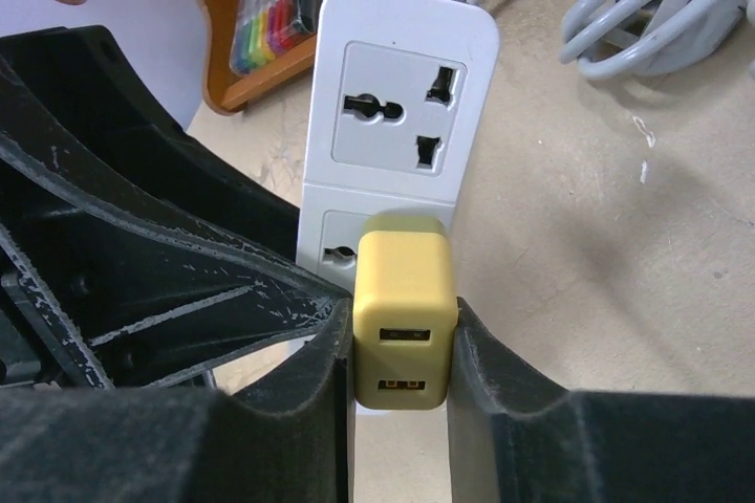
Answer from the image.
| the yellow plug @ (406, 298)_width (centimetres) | 2.5 |
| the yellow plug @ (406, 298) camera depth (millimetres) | 112 |
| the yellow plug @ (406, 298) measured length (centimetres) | 5.5 |
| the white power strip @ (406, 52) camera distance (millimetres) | 115 |
